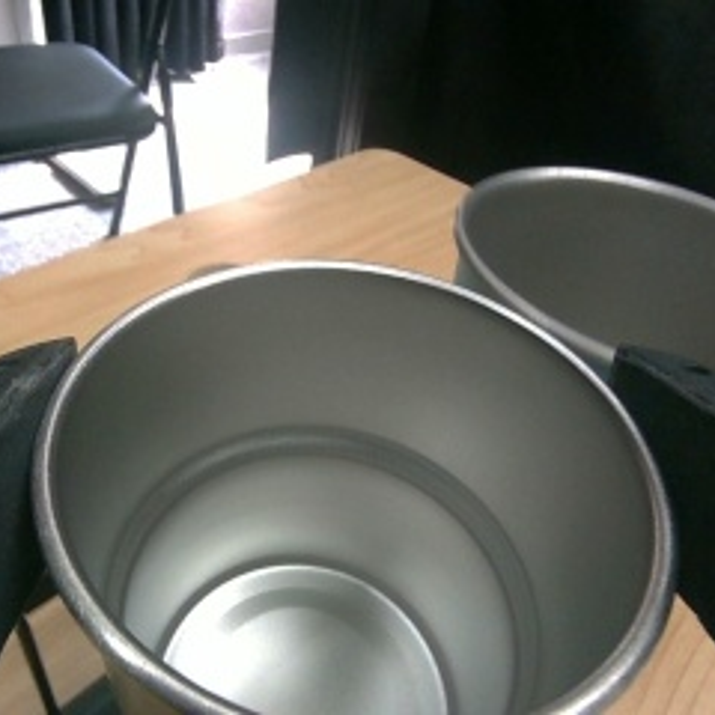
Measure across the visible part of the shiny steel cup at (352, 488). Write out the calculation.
Real span ≈ 7.0 cm
Edges: (34, 488), (659, 488)
Span in pixels = 659 - 34 = 625 px
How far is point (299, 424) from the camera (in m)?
0.113
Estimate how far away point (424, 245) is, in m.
0.448
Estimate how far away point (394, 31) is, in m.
1.378
